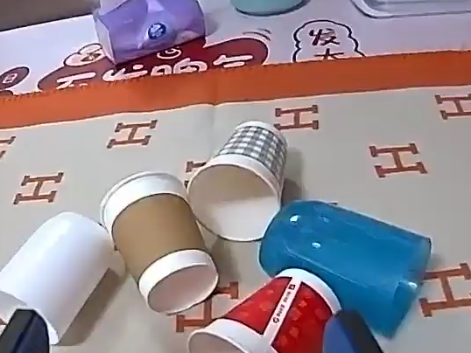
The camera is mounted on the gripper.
Which one is closer to the lens, the brown paper cup located at (x=147, y=218) or the red paper cup located at (x=259, y=351), in this image? Answer in JSON. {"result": "red paper cup"}
Which one is closer to the lens, the blue plastic cup located at (x=370, y=261) or the white cup located at (x=59, y=265), in this image? Answer in JSON. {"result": "blue plastic cup"}
Tell me how wide the brown paper cup located at (x=147, y=218) is. I need it in cm. Answer in JSON. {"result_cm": 5.7}
longest dimension the brown paper cup located at (x=147, y=218)
I need it in cm. Answer in JSON. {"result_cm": 10.2}
